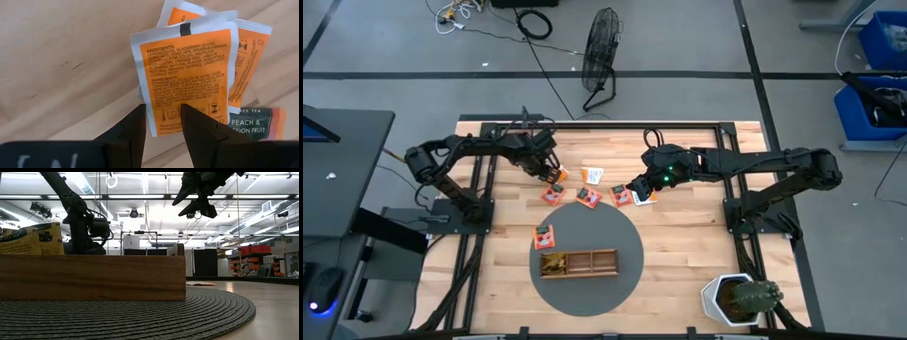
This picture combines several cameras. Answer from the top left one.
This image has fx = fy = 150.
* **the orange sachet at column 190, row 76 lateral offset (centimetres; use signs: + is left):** -1.6
